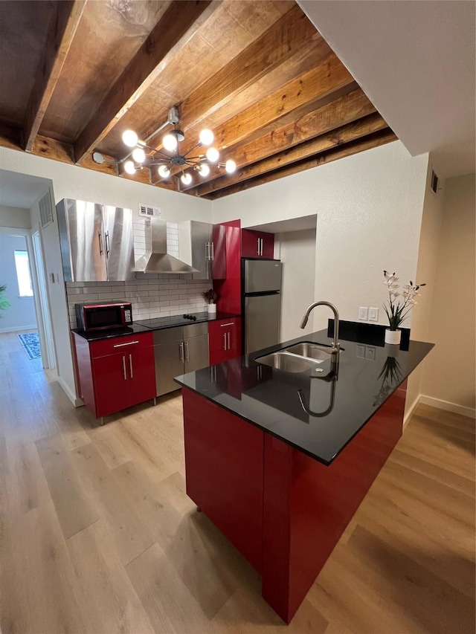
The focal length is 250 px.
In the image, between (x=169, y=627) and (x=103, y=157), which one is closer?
(x=169, y=627)

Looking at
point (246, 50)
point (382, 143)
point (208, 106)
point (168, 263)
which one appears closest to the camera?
point (246, 50)

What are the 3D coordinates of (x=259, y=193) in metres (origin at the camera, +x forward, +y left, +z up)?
(3.15, -0.27, 1.53)

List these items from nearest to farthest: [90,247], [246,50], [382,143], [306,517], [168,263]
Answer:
[306,517] < [246,50] < [382,143] < [90,247] < [168,263]

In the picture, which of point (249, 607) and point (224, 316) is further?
point (224, 316)

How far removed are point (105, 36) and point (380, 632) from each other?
3.24m

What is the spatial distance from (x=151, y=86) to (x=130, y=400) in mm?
2732

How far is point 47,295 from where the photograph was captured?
341 cm

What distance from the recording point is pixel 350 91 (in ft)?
5.95

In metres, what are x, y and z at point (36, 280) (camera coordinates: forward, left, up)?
(3.98, 3.17, 0.57)

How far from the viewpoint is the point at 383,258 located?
2.19m

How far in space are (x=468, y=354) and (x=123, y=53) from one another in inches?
150

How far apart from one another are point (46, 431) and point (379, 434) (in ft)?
9.66

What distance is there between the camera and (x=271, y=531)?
105 centimetres

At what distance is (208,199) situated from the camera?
380cm

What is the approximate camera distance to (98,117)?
208cm

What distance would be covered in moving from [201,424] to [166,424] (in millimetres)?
1433

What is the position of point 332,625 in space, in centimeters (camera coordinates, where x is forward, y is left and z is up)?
(109, -41, -133)

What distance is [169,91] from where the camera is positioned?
1848mm

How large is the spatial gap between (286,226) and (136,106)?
1.97m

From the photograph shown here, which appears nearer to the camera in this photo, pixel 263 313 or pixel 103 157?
pixel 103 157

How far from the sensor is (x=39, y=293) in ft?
13.1

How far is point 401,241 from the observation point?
2.09m
